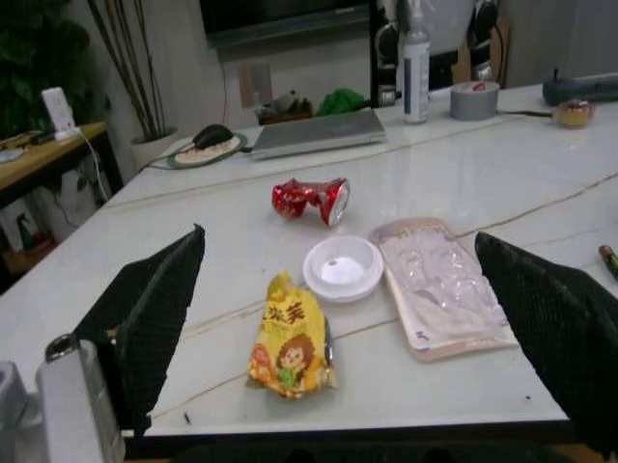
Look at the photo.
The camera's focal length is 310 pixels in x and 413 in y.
The real-world width of the yellow wrapper @ (x=290, y=347) is close to 6.5 centimeters.
The 3D distance between the white lid @ (x=341, y=267) and the red wrapper @ (x=314, y=199) comes to 10.4 centimeters.
The range from the camera to the red wrapper @ (x=314, y=199) is 46.1 centimeters.
